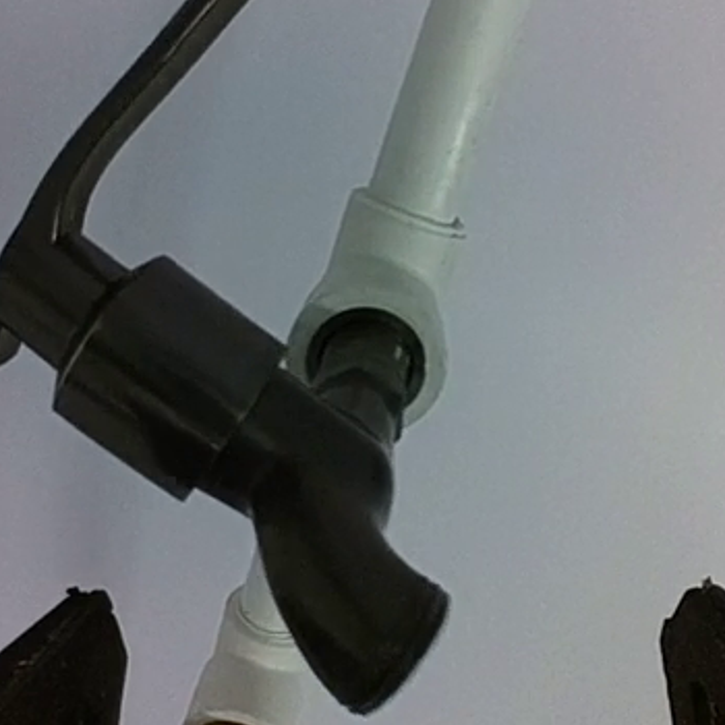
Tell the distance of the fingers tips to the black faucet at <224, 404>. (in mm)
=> 43 mm.
